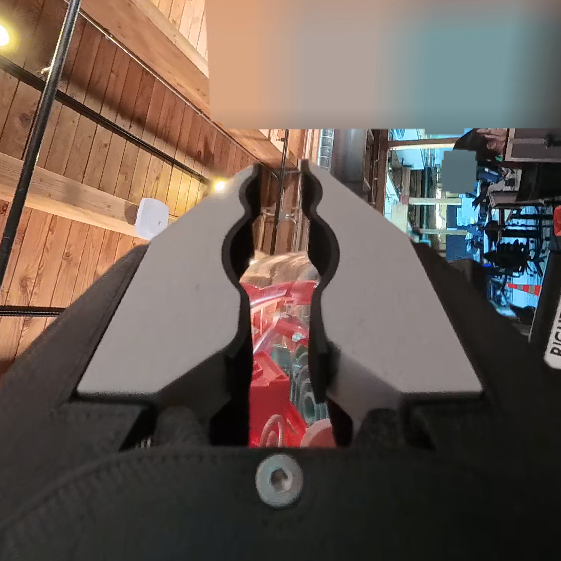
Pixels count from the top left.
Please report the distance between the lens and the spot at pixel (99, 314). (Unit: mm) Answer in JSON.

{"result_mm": 79}

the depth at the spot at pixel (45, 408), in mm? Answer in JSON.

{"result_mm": 66}

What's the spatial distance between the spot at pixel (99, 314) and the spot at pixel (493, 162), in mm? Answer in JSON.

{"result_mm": 3159}

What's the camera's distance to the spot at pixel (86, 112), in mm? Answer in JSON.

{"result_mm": 2255}

